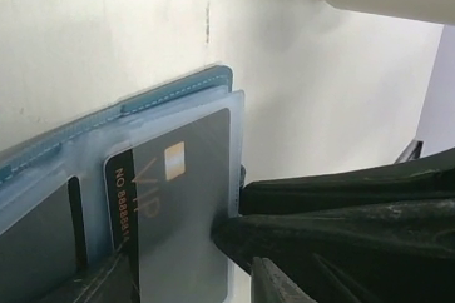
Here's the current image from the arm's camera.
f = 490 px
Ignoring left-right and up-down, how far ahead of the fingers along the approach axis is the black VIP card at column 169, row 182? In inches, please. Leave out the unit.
0.9
